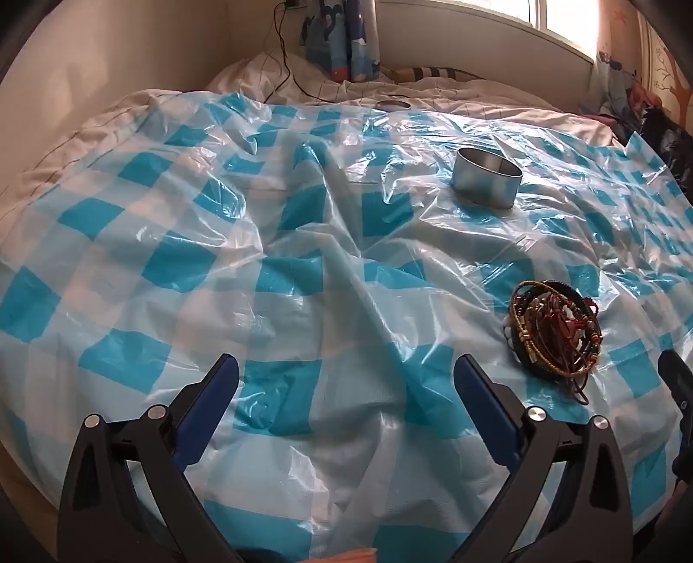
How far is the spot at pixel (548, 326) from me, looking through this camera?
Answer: The camera is 6.3in from the spot at pixel (548, 326).
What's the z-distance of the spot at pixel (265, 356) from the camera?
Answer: Close to 7.2in.
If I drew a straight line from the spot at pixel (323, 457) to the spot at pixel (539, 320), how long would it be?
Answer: About 7.2in.
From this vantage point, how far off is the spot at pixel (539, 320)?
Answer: Roughly 6.6in.
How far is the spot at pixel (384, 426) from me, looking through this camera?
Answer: Looks like 5.3in.
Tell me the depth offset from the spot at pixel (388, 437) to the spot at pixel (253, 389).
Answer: 1.4in farther.
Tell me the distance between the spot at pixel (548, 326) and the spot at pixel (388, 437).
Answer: My estimate is 5.7in.
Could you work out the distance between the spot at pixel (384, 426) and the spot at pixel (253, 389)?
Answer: Just about 3.6in.
